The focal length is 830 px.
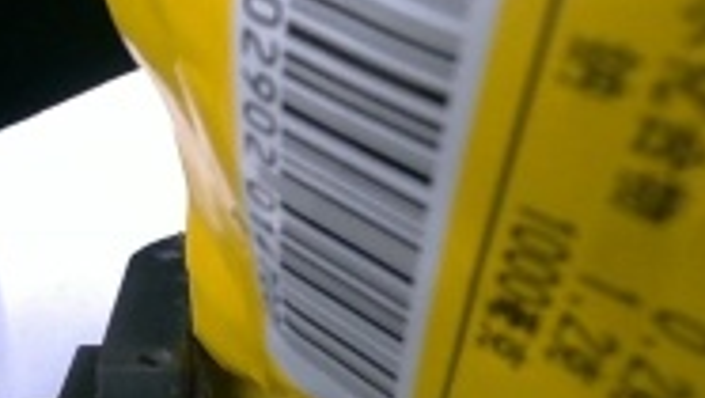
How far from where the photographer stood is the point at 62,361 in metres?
0.25

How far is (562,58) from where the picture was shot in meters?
0.04

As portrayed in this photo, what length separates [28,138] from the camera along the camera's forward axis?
34.1 cm

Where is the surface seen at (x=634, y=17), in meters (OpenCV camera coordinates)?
(0.012, -0.008, 0.039)

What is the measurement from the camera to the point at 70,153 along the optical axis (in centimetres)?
32.8

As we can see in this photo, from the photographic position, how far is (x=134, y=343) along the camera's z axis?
3.33 inches

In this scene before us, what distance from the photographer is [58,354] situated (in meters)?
0.25

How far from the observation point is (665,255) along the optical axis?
4.3cm

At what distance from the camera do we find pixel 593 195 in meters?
0.04

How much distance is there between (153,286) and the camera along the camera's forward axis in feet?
0.33
